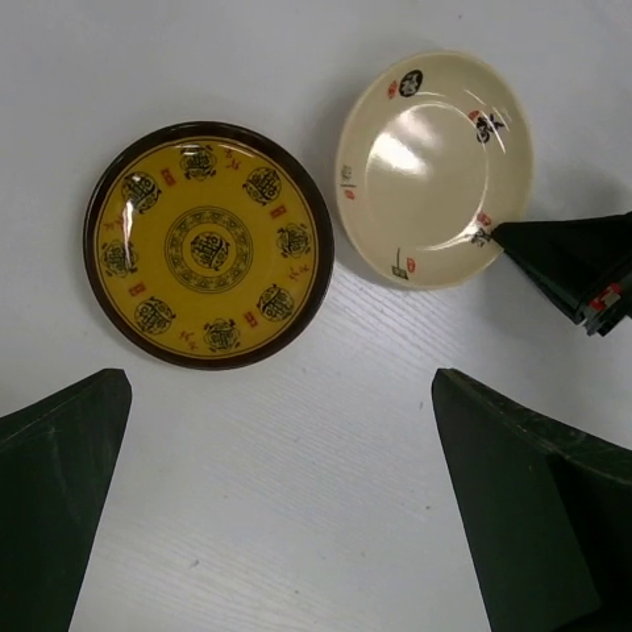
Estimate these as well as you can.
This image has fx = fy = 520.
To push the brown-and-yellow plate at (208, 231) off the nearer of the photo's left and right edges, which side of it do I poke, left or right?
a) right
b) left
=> a
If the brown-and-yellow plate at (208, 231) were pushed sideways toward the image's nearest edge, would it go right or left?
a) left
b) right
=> a
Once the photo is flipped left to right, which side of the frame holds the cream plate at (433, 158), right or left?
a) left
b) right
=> a
